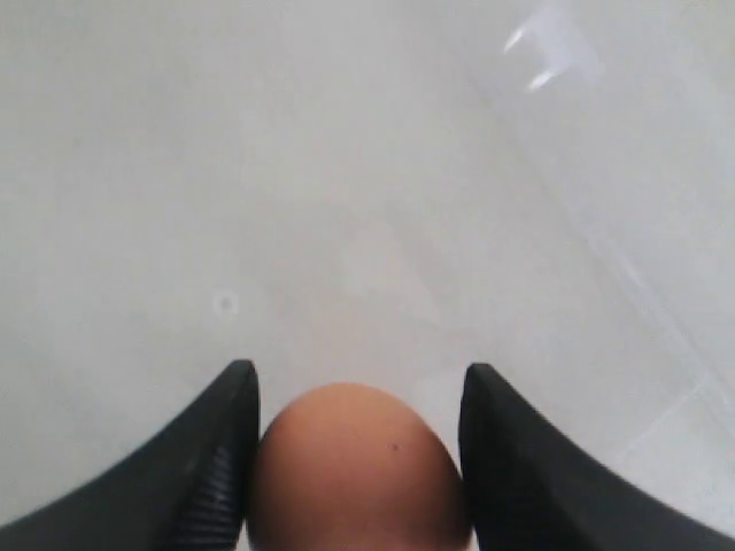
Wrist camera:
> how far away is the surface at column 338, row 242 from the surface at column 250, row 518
3.5 in
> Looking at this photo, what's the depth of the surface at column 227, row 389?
4.0 in
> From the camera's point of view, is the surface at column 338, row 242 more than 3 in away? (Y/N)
Y
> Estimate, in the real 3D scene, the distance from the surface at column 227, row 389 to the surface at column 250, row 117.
3.6 in
